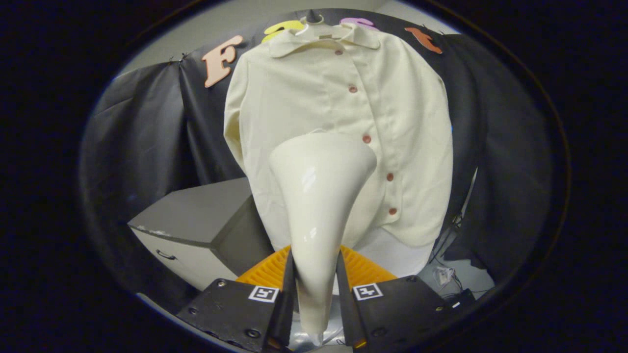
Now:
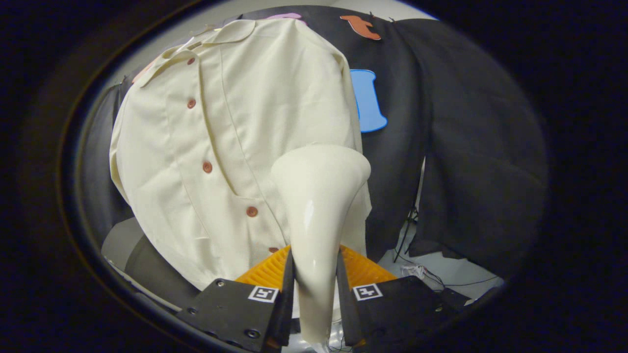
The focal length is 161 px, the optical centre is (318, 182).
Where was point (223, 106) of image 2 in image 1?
[379, 99]
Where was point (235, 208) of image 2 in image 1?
[379, 174]
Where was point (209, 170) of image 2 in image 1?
[368, 141]
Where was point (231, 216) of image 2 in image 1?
[374, 180]
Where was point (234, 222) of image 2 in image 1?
[374, 185]
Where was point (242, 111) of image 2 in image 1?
[391, 106]
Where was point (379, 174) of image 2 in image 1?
hidden
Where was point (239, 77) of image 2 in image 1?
[387, 80]
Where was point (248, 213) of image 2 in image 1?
[386, 179]
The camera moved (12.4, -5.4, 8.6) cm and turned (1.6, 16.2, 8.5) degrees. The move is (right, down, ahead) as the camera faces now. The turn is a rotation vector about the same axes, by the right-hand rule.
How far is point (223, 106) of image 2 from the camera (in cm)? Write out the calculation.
Match in image 1: (379, 99)
Lens distortion: too large to triangulate
Estimated depth ≈ 14.6 cm
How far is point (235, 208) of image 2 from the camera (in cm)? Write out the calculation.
Match in image 1: (379, 174)
Lens distortion: too large to triangulate
Estimated depth ≈ 17.7 cm
